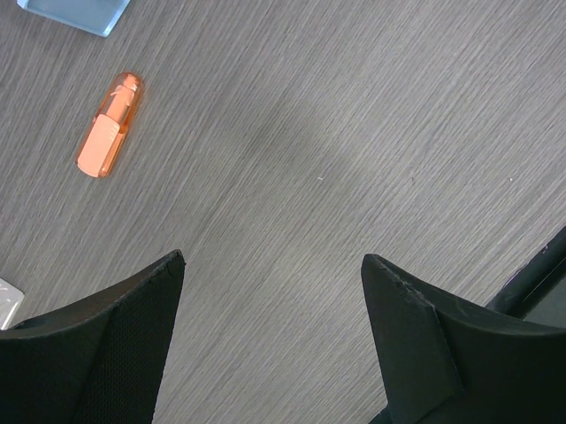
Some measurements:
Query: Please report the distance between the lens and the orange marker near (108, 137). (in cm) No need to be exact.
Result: 26
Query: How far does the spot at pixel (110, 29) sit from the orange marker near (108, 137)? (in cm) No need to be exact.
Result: 8
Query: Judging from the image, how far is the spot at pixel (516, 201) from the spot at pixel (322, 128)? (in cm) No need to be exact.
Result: 16
